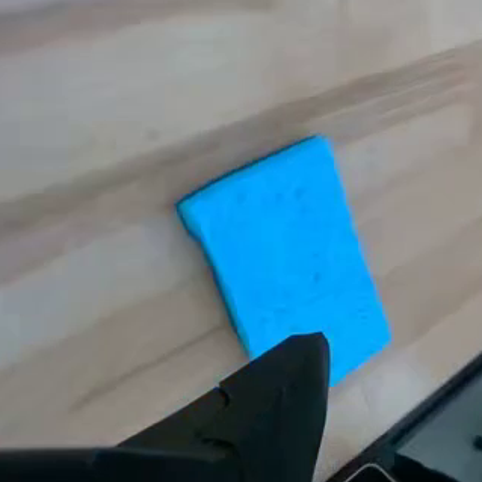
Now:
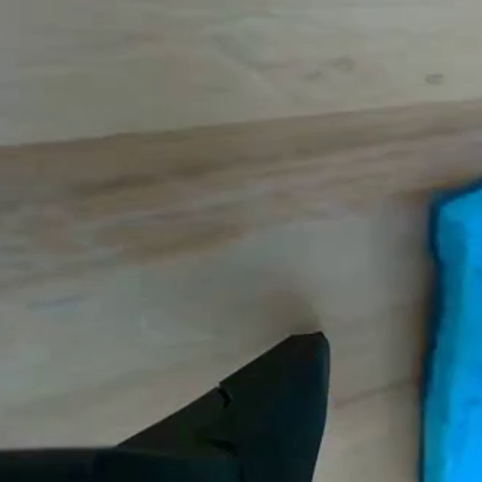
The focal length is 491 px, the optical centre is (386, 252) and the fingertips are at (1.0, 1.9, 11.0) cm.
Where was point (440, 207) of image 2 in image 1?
[181, 206]
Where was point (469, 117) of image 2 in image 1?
[187, 149]
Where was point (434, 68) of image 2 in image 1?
[151, 127]
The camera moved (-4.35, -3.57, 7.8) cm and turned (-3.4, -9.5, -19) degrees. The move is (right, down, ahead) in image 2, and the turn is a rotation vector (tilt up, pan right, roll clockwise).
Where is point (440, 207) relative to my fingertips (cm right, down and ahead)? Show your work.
In image 1: (181, 206)
Lens distortion: small
Corrected for the turn = (181, 206) rotated by (3.4, 9.5, 19) degrees = (297, 131)
Shift in x = 297 − 440 = -143 px
Pixels from centre = 297 − 386 = -89 px
Depth = (focal length × move right − pixels from centre × move ahead) / shift = (491 × (-4.35) − (-89) × 7.8) / (-143) = (-2135.85 − (-694.2)) / (-143) = -1441.65 / (-143) = 10.1 cm
Right of the camera = (x − centre x) × depth / focal length = (440 − 386) × 10.1 / 491 = 1.1 cm
Down from the camera = (y − centre y) × depth / focal length = (207 − 252) × 10.1 / 491 = -0.9 cm
From the fingertips = (right, down, depth) − fingertips = (1.1, -0.9, 10.1) − (1.0, 1.9, 11.0) = (0.1, -2.8, -0.9) cm
Between the fingers? no
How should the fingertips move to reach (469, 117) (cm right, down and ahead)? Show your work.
In image 1: (187, 149)
Lens distortion: small
Corrected for the turn = (187, 149) rotated by (3.4, 9.5, 19) degrees = (320, 79)
Shift in x = 320 − 469 = -149 px
Pixels from centre = 320 − 386 = -66 px
Depth = (focal length × move right − pixels from centre × move ahead) / shift = (491 × (-4.35) − (-66) × 7.8) / (-149) = (-2135.85 − (-514.8)) / (-149) = -1621.05 / (-149) = 10.9 cm
Right of the camera = (x − centre x) × depth / focal length = (469 − 386) × 10.9 / 491 = 1.8 cm
Down from the camera = (y − centre y) × depth / focal length = (117 − 252) × 10.9 / 491 = -3.0 cm
From the fingertips = (right, down, depth) − fingertips = (1.8, -3.0, 10.9) − (1.0, 1.9, 11.0) = (0.8, -4.9, -0.1) cm
Between the fingers? no
